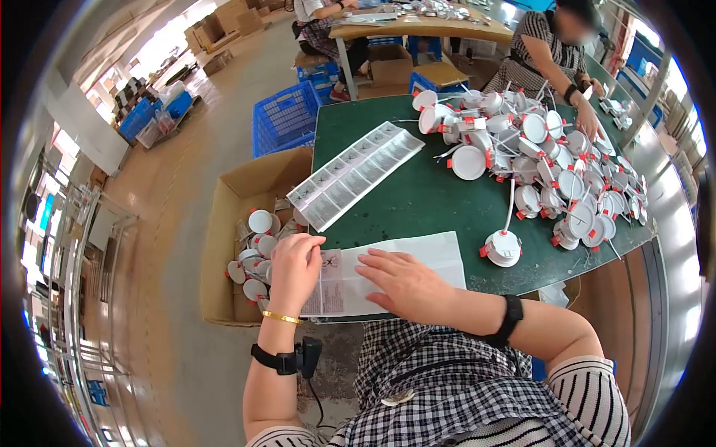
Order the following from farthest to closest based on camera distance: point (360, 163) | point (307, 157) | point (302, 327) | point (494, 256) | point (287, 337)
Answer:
point (302, 327) > point (307, 157) > point (360, 163) > point (494, 256) > point (287, 337)

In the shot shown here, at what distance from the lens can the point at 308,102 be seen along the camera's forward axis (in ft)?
5.048

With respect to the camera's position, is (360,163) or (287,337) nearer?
(287,337)

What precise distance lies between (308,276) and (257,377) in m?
0.174

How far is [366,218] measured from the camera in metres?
0.445

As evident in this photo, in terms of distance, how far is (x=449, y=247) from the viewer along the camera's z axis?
0.390 meters

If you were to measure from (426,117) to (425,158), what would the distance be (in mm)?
111

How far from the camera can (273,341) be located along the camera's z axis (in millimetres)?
270

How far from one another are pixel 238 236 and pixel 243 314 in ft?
0.845

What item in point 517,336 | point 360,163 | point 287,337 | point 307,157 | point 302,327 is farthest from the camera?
point 302,327

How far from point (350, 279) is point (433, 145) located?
0.355 m

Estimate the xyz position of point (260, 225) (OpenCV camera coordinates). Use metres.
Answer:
(-0.309, 0.004, 0.622)

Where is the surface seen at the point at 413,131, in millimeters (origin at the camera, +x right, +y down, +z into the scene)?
(118, -231, 525)

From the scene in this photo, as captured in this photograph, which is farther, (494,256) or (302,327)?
(302,327)

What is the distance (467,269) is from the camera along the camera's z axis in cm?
37.7

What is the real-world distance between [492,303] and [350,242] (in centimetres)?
26.9

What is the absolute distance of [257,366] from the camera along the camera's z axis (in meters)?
0.251

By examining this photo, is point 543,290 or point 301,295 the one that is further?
point 543,290

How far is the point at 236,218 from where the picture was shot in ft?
2.279

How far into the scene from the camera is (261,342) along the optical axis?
0.898ft

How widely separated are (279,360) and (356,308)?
16.1 cm

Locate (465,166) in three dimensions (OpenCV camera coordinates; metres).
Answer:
(0.208, -0.120, 0.434)

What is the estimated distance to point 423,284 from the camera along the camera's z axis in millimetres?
284
